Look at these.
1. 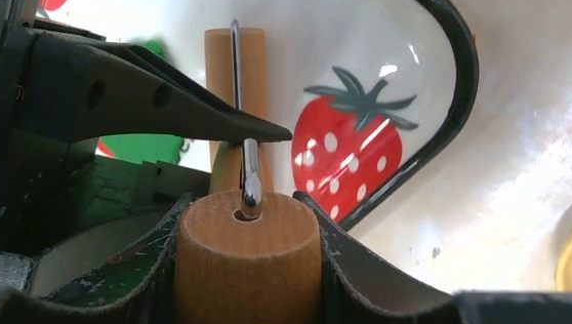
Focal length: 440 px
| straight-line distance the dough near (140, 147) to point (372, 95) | 6.0 inches |
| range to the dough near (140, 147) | 11.0 inches |
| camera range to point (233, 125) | 6.5 inches |
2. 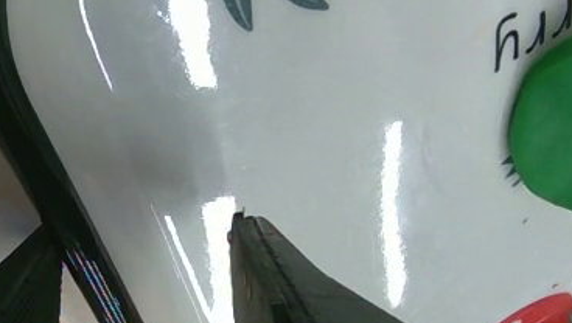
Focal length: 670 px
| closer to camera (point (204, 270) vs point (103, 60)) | point (103, 60) |
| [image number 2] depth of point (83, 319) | 6.2 inches |
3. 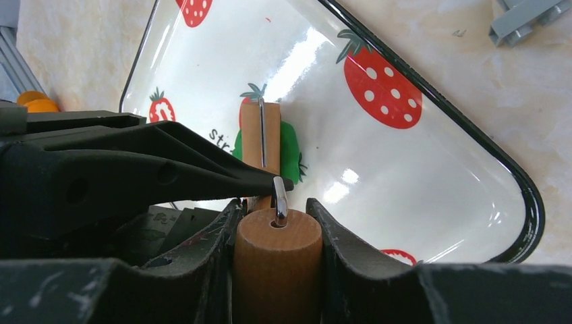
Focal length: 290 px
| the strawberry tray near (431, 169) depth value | 7.7 inches |
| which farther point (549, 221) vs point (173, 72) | point (173, 72) |
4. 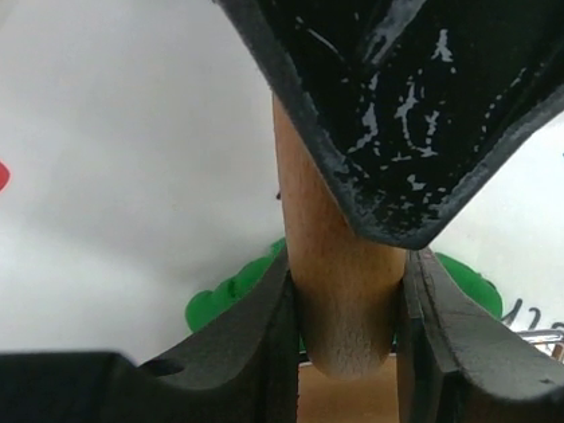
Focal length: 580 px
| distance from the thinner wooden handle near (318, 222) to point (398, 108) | 1.4 inches |
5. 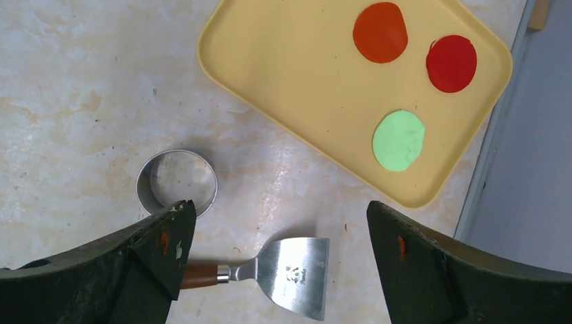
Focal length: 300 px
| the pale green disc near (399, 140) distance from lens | 13.3 inches |
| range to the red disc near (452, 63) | 13.3 inches |
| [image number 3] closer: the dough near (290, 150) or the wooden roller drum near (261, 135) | the wooden roller drum |
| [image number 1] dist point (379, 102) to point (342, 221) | 2.6 inches |
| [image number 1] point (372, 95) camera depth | 8.5 inches |
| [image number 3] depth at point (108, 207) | 3.5 inches |
